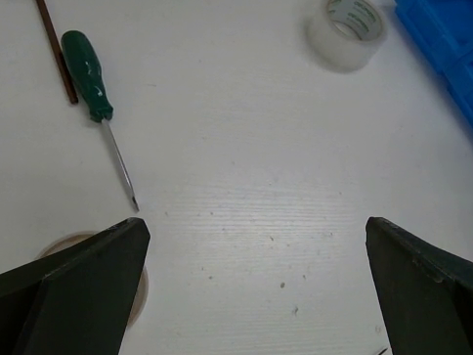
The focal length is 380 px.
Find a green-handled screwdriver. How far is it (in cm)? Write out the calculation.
Pixel: (80, 56)
Opposite edges: (70, 31), (134, 193)
Size in pixels = √((134 - 70)² + (193 - 31)²) = 174 px
Real size ≈ 17.6 cm
Depth = focal length × real size / size in pixels = 380 × 17.6 / 174 = 38.4 cm
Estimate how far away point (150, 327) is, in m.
0.323
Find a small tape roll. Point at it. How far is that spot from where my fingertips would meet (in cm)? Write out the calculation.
Where the fingertips would meet: at (253, 225), depth ≈ 14.9 cm
Small tape roll: at (340, 11), depth ≈ 52.3 cm
Forward = object depth - fingertip depth = 52.3 - 14.9 = 37.4 cm
Right of the fingertips ≈ 10.5 cm
Down from the fingertips ≈ -25.3 cm
Straight-line distance = √(forward² + right² + down²) = √(37.4² + 10.5² + (-25.3)²) = 46.4 cm
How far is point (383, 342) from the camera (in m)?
0.378
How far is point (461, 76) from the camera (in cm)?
51.4
